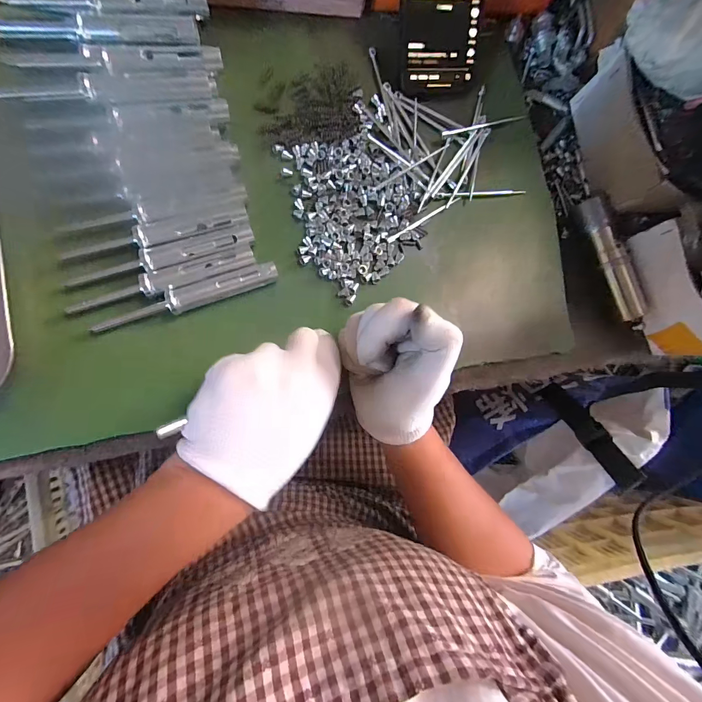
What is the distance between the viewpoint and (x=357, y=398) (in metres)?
0.279

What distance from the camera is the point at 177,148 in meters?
0.276

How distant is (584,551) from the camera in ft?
1.702

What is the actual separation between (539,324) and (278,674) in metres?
0.326

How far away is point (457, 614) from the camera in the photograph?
19.6cm

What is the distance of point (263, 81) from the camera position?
31.3 centimetres

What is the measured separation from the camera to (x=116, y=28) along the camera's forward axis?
274mm

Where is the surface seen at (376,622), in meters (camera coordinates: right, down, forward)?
(0.014, 0.145, 0.186)

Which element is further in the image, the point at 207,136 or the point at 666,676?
the point at 207,136

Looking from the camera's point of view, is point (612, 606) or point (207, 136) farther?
point (612, 606)

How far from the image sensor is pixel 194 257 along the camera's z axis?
0.280m

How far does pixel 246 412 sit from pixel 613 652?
9.71 inches

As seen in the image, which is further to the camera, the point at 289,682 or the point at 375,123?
the point at 375,123

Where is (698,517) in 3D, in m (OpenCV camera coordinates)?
(0.592, 0.284, 0.595)

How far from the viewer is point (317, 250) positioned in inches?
11.99

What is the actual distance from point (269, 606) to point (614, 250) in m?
0.404

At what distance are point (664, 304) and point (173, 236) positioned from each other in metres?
0.438

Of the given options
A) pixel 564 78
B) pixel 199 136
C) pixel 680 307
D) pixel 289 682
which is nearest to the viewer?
pixel 289 682

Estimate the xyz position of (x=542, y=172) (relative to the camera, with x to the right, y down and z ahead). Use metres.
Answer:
(0.190, -0.177, 0.346)

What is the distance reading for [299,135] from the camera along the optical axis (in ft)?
1.024

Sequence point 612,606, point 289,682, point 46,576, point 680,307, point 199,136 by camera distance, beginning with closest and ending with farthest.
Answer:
point 289,682, point 46,576, point 199,136, point 680,307, point 612,606

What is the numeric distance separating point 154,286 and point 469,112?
336 millimetres

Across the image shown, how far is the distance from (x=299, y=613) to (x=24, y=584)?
15.9 centimetres
